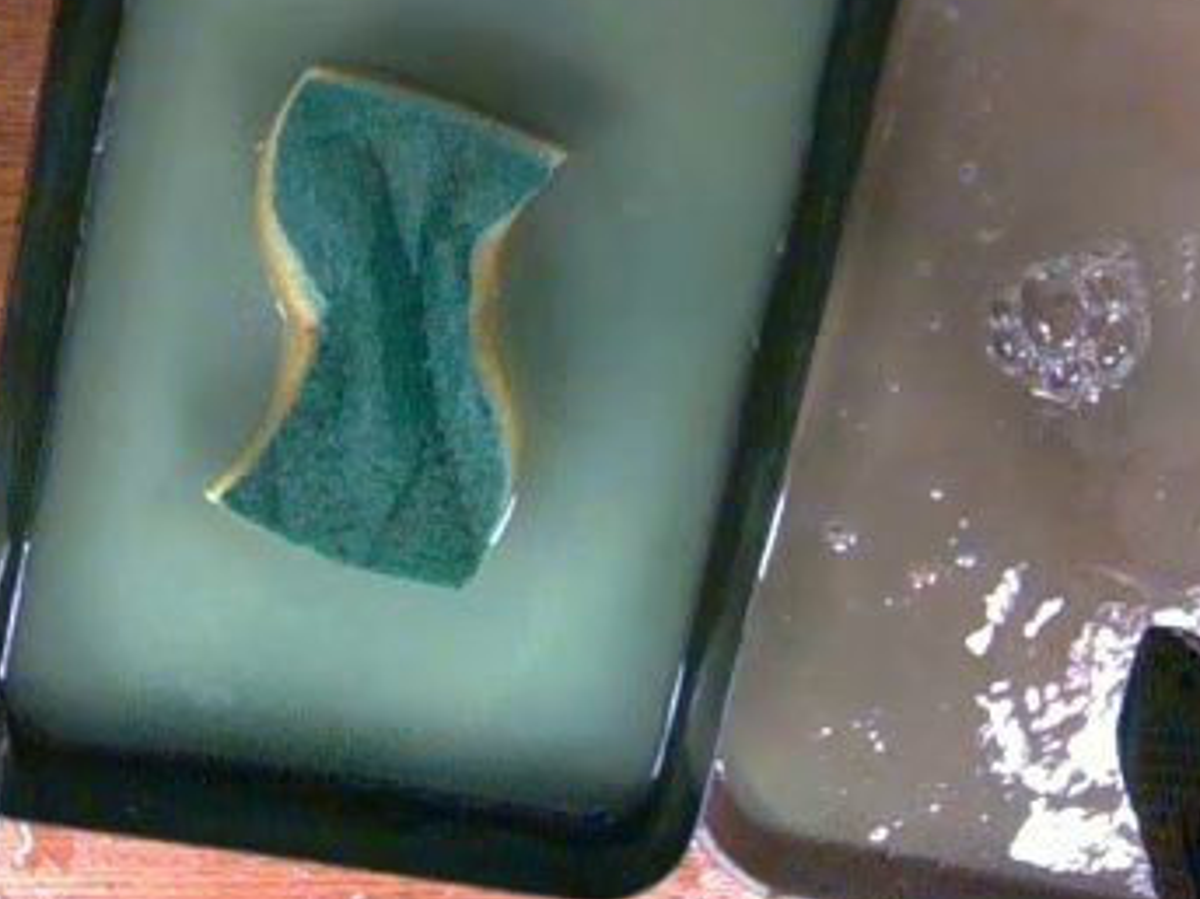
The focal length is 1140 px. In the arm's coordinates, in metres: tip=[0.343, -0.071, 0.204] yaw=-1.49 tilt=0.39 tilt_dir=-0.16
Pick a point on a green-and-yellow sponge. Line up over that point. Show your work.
Green-and-yellow sponge: pixel (372, 330)
Where the gripper would land: (493, 369)
Offset right in the picture ≈ -0.029 m
Offset up in the picture ≈ 0.010 m
Picture right, in the arm's axes = (cos(yaw), sin(yaw)) = (cos(-1.49), sin(-1.49)) = (0.081, -0.997)
Picture up, in the arm's axes = (-sin(yaw), cos(yaw)) = (0.997, 0.081)
Move = offset right · picture right + offset up · picture up = -0.029 · (0.081, -0.997) + 0.010 · (0.997, 0.081) = (0.008, 0.030) m
Target = tip + move = (0.343, -0.071) + (0.008, 0.030) = (0.351, -0.041) m
Length of the move = √(0.008² + 0.030²) = 0.031 m
Lined up before the move (within 0.02 m)? 0.031 ≥ 0.02, so no
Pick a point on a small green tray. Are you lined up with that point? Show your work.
Small green tray: pixel (82, 295)
Where the gripper would land: (493, 369)
Offset right in the picture ≈ -0.104 m
Offset up in the picture ≈ 0.017 m
Picture right, in the arm's axes = (cos(yaw), sin(yaw)) = (cos(-1.49), sin(-1.49)) = (0.081, -0.997)
Picture up, in the arm's axes = (-sin(yaw), cos(yaw)) = (0.997, 0.081)
Move = offset right · picture right + offset up · picture up = -0.104 · (0.081, -0.997) + 0.017 · (0.997, 0.081) = (0.009, 0.105) m
Target = tip + move = (0.343, -0.071) + (0.009, 0.105) = (0.352, 0.034) m
Length of the move = √(0.009² + 0.105²) = 0.105 m
Lined up (within 0.02 m)? 0.105 ≥ 0.02, so no
